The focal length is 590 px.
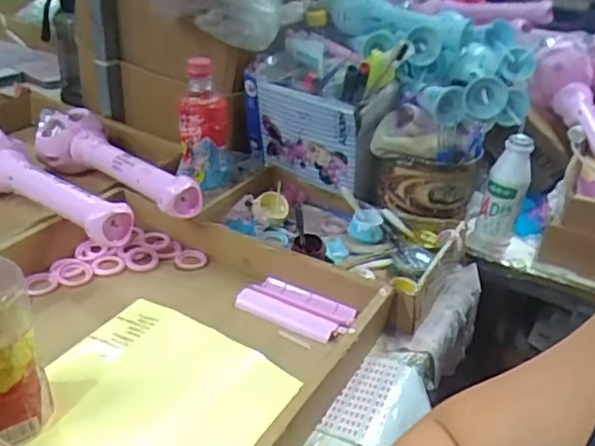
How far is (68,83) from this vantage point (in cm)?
108.5

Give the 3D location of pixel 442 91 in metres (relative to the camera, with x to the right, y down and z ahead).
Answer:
(0.185, -0.169, 0.760)

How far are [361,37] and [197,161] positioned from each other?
302 mm

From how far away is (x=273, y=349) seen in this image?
0.57 m

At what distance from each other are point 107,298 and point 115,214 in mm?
93

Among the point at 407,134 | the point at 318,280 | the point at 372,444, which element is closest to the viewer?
the point at 372,444

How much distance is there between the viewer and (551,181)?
2.918 ft

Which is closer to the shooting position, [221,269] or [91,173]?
[221,269]

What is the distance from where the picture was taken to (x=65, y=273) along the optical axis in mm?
659

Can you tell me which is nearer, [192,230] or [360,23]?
[192,230]

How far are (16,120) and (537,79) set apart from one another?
836 millimetres

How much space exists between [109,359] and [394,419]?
0.26 m

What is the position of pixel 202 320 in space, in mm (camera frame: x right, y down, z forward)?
(-96, 99, 600)

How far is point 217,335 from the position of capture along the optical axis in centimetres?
57.3

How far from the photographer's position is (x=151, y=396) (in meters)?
0.49

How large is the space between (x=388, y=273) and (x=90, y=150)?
16.49 inches

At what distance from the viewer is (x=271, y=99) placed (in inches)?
32.22

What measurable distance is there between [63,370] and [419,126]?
0.50 metres

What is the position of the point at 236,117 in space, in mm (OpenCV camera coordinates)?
(-95, -164, 924)

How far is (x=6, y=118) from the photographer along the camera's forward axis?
38.77 inches

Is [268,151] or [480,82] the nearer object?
[480,82]

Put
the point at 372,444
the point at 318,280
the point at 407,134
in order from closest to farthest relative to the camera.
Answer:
1. the point at 372,444
2. the point at 318,280
3. the point at 407,134

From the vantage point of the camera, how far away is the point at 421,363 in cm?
59.9
